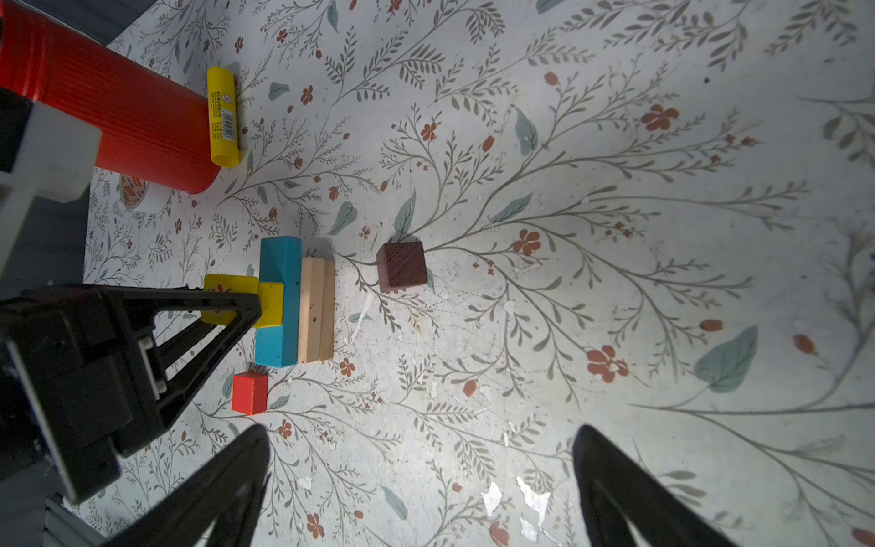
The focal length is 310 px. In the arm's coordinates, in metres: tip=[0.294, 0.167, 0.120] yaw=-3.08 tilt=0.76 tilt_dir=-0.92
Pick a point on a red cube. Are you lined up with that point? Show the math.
Red cube: pixel (250, 382)
Going straight down, the gripper lands at: (500, 376)
Error right in the image ≈ -0.220 m
Error up in the image ≈ -0.021 m
Image right, in the arm's axes = (cos(yaw), sin(yaw)) = (cos(-3.08), sin(-3.08)) = (-0.998, -0.062)
Image up, in the arm's axes = (-sin(yaw), cos(yaw)) = (0.062, -0.998)
Move = error right × image right + error up × image up = -0.220 × (-0.998, -0.062) + (-0.021) × (0.062, -0.998) = (0.218, 0.035) m
Target = tip + move = (0.294, 0.167) + (0.218, 0.035) = (0.512, 0.202) m
Distance to move = √(0.218² + 0.035²) = 0.221 m
Lined up (within 0.02 m)? 0.221 ≥ 0.02, so no
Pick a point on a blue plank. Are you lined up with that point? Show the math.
Blue plank: pixel (280, 249)
Going straight down, the gripper lands at: (500, 376)
Error right in the image ≈ -0.147 m
Error up in the image ≈ 0.081 m
Image right, in the arm's axes = (cos(yaw), sin(yaw)) = (cos(-3.08), sin(-3.08)) = (-0.998, -0.062)
Image up, in the arm's axes = (-sin(yaw), cos(yaw)) = (0.062, -0.998)
Move = error right × image right + error up × image up = -0.147 × (-0.998, -0.062) + 0.081 × (0.062, -0.998) = (0.152, -0.072) m
Target = tip + move = (0.294, 0.167) + (0.152, -0.072) = (0.446, 0.095) m
Distance to move = √(0.152² + (-0.072)²) = 0.168 m
Lined up (within 0.02 m)? 0.168 ≥ 0.02, so no
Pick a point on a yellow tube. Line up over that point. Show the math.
Yellow tube: pixel (220, 80)
Going straight down, the gripper lands at: (500, 376)
Error right in the image ≈ -0.277 m
Error up in the image ≈ 0.266 m
Image right, in the arm's axes = (cos(yaw), sin(yaw)) = (cos(-3.08), sin(-3.08)) = (-0.998, -0.062)
Image up, in the arm's axes = (-sin(yaw), cos(yaw)) = (0.062, -0.998)
Move = error right × image right + error up × image up = -0.277 × (-0.998, -0.062) + 0.266 × (0.062, -0.998) = (0.293, -0.248) m
Target = tip + move = (0.294, 0.167) + (0.293, -0.248) = (0.587, -0.081) m
Distance to move = √(0.293² + (-0.248)²) = 0.384 m
Lined up already (within 0.02 m)? 0.384 ≥ 0.02, so no
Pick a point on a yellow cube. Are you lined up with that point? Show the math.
Yellow cube: pixel (269, 289)
Going straight down, the gripper lands at: (500, 376)
Error right in the image ≈ -0.143 m
Error up in the image ≈ 0.052 m
Image right, in the arm's axes = (cos(yaw), sin(yaw)) = (cos(-3.08), sin(-3.08)) = (-0.998, -0.062)
Image up, in the arm's axes = (-sin(yaw), cos(yaw)) = (0.062, -0.998)
Move = error right × image right + error up × image up = -0.143 × (-0.998, -0.062) + 0.052 × (0.062, -0.998) = (0.146, -0.043) m
Target = tip + move = (0.294, 0.167) + (0.146, -0.043) = (0.440, 0.124) m
Distance to move = √(0.146² + (-0.043)²) = 0.152 m
Lined up (within 0.02 m)? 0.152 ≥ 0.02, so no
